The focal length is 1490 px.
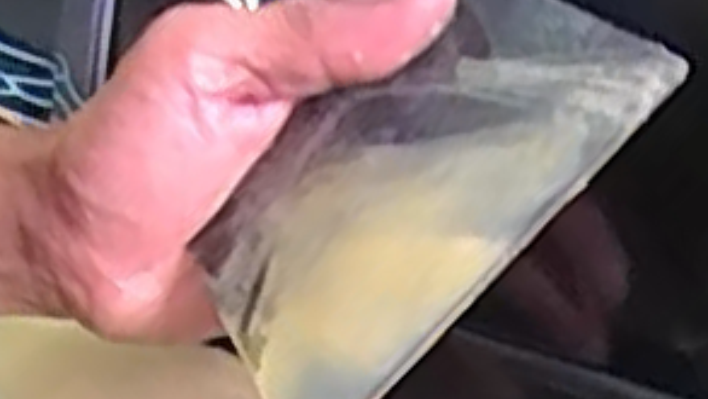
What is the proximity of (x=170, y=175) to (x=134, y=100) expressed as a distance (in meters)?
0.022

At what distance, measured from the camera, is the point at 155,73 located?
370 mm

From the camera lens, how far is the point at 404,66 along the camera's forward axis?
14.83 inches

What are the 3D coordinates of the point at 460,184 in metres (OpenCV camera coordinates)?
(0.025, -0.003, 0.353)

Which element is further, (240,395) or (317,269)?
(240,395)

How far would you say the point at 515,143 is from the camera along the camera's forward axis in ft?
1.147

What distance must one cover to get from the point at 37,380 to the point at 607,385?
193 mm

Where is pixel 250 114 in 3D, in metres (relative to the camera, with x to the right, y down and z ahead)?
(-0.027, -0.022, 0.384)

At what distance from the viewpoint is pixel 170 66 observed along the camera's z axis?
370 millimetres

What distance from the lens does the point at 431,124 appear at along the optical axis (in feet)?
1.206

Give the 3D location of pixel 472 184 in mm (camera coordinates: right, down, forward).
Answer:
(27, -3, 352)

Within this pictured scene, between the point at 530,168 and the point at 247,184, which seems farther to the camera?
the point at 247,184

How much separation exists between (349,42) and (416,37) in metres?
0.016

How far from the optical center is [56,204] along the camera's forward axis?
1.270ft

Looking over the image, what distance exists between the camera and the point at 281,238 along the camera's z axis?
0.379 meters

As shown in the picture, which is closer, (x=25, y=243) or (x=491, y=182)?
(x=491, y=182)

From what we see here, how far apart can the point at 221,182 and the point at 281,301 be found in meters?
0.040

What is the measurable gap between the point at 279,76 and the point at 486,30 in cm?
5.2

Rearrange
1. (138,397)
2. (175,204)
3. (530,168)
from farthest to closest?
(138,397) > (175,204) > (530,168)

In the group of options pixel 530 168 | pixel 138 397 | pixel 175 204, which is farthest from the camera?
pixel 138 397

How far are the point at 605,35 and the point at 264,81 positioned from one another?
0.084 meters

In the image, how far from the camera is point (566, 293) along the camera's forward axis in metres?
0.418

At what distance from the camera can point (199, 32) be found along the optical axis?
14.68 inches
